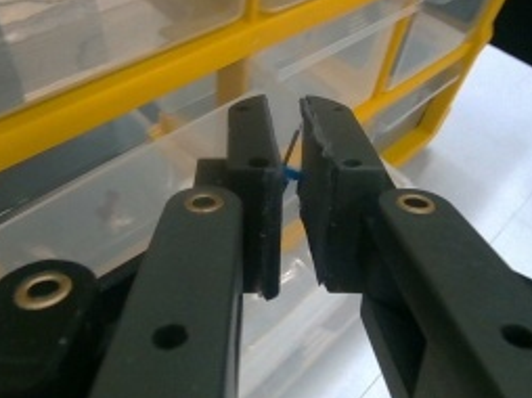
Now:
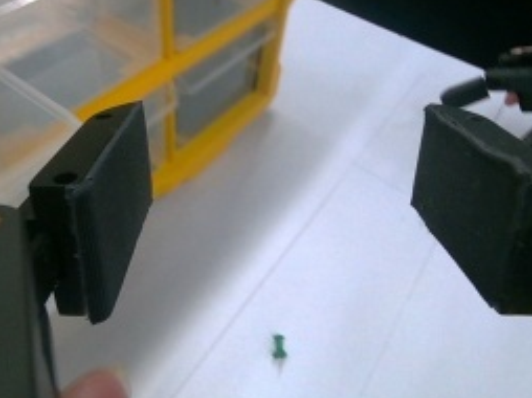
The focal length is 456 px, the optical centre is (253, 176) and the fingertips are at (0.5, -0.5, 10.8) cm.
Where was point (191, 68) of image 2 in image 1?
[389, 106]
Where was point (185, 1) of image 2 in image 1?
[405, 46]
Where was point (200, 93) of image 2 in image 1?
[390, 130]
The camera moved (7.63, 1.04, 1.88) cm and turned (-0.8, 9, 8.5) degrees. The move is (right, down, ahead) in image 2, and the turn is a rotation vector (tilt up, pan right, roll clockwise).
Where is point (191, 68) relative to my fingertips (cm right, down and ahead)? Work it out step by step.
In image 1: (389, 106)
Lens distortion: small
Without the rotation = (389, 106) rotated by (0.8, -9, -8.5) degrees = (303, 88)
Shift in x = 303 - 191 = 112 px
Pixels from centre = 303 - 253 = 50 px
Depth = (focal length * move right - pixels from centre * move ahead) / shift = (456 * 7.63 - 50 * 1.88) / 112 = (3479.28 - 94) / 112 = 3385.28 / 112 = 30.2 cm
Right of the camera = (x - centre x) * depth / focal length = (191 - 253) * 30.2 / 456 = -4.1 cm
Down from the camera = (y - centre y) * depth / focal length = (68 - 176) * 30.2 / 456 = -7.2 cm
Offset = (right, down, depth) - fingertips = (-4.1, -7.2, 30.2) - (0.5, -0.5, 10.8) = (-4.6, -6.7, 19.4) cm
If I closed now, would that point be between the fingertips? no
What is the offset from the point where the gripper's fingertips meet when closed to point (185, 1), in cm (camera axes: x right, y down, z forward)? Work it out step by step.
In image 1: (405, 46)
Lens distortion: small
Without the rotation = (405, 46) rotated by (0.8, -9, -8.5) degrees = (309, 29)
Shift in x = 309 - 185 = 124 px
Pixels from centre = 309 - 253 = 56 px
Depth = (focal length * move right - pixels from centre * move ahead) / shift = (456 * 7.63 - 56 * 1.88) / 124 = (3479.28 - 105.28) / 124 = 3374 / 124 = 27.2 cm
Right of the camera = (x - centre x) * depth / focal length = (185 - 253) * 27.2 / 456 = -4.1 cm
Down from the camera = (y - centre y) * depth / focal length = (1 - 176) * 27.2 / 456 = -10.4 cm
Offset = (right, down, depth) - fingertips = (-4.1, -10.4, 27.2) - (0.5, -0.5, 10.8) = (-4.6, -9.9, 16.4) cm
If I closed now, would that point be between the fingertips? no
